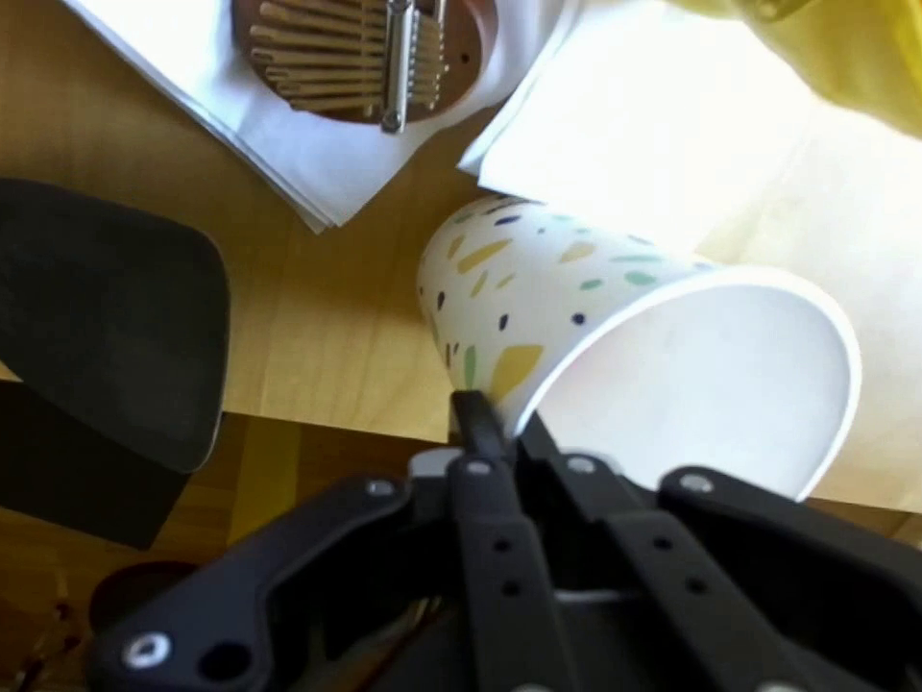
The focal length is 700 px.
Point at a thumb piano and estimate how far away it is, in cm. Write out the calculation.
Position in the image: (315, 67)
Edges: (251, 67), (479, 67)
Size in pixels = 479 - 251 = 228 px
True size ≈ 6.3 cm
Depth = focal length * true size / size in pixels = 700 * 6.3 / 228 = 19.3 cm
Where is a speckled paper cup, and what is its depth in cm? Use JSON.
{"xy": [492, 279], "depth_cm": 19.0}
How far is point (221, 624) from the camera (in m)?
0.089
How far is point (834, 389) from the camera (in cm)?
16.8
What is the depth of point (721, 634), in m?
0.078
